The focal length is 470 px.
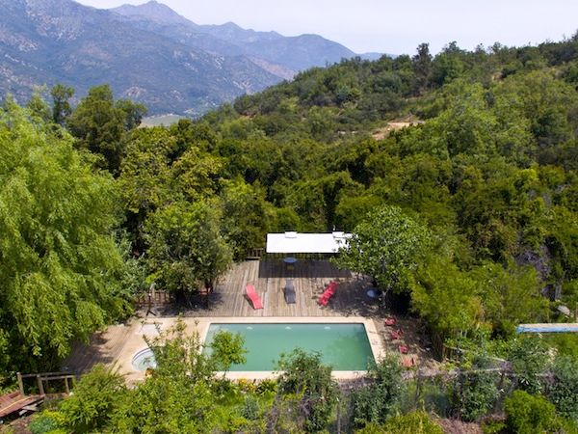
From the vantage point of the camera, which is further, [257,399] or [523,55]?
[523,55]

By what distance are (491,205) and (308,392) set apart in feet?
41.2

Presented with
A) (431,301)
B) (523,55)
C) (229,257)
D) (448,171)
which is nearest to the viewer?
(431,301)

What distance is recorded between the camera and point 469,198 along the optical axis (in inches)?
798

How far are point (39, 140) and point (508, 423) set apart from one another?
13312 mm

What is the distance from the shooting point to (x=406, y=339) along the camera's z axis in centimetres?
1501

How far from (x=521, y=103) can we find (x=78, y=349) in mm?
33534

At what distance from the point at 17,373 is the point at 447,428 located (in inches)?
415

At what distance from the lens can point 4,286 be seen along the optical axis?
11.3 metres

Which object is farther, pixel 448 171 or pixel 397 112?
pixel 397 112

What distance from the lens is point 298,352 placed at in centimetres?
1109

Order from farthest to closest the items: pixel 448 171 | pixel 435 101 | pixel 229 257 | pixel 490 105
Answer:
pixel 435 101 > pixel 490 105 > pixel 448 171 > pixel 229 257

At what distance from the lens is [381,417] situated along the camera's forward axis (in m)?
10.6

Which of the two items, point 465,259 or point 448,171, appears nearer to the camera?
point 465,259

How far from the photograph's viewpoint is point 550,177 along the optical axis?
22281mm

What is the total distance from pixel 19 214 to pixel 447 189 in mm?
18603

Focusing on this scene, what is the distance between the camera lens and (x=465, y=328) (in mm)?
13242

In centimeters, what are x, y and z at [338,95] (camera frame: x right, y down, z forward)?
(829, -2020, 7862)

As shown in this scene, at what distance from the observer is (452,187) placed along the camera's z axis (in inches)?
987

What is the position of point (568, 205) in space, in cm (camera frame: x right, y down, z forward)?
(1230, -49, 2069)

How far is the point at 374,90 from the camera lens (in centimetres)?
7788

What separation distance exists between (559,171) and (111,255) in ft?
70.0

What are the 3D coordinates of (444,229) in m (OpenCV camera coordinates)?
(5.69, 0.44, 17.22)
